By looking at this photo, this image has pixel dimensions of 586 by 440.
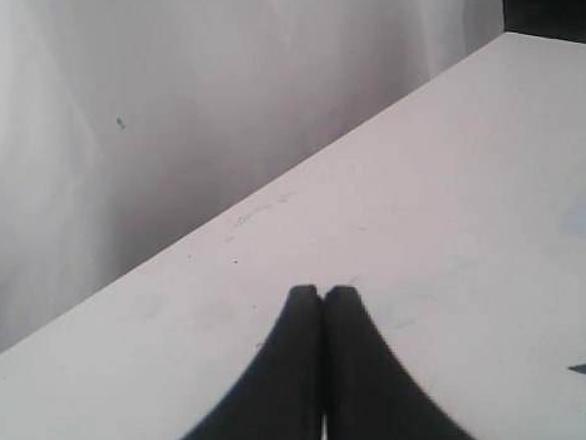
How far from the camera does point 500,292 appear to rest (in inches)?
17.07

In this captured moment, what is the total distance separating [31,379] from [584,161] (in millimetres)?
481

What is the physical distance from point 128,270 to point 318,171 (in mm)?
211

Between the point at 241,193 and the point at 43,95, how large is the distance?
0.778 ft

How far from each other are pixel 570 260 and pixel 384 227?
0.145 meters

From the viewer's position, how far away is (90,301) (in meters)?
0.547

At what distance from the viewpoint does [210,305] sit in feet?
1.649

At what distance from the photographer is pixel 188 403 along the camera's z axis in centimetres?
42.7

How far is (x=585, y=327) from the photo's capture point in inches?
15.54

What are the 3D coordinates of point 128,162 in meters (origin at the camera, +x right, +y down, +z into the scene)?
(-0.153, -0.054, 0.581)

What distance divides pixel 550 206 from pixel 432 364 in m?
0.183

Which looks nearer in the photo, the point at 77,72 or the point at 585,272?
the point at 585,272

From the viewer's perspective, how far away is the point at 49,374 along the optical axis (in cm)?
48.4

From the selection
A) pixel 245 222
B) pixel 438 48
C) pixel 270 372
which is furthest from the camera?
pixel 438 48

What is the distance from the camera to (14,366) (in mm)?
501

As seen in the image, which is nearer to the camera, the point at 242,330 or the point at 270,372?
the point at 270,372

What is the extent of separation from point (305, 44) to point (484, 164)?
24.0cm

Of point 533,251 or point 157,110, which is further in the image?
point 157,110

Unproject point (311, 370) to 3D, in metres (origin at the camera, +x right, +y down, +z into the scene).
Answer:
(0.003, 0.021, 0.088)

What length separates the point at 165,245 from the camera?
640mm

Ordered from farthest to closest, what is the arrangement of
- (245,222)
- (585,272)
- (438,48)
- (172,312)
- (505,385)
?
(438,48) > (245,222) > (172,312) > (585,272) > (505,385)

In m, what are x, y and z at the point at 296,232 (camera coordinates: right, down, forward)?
(0.003, 0.011, 0.548)

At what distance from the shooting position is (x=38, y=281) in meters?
0.566
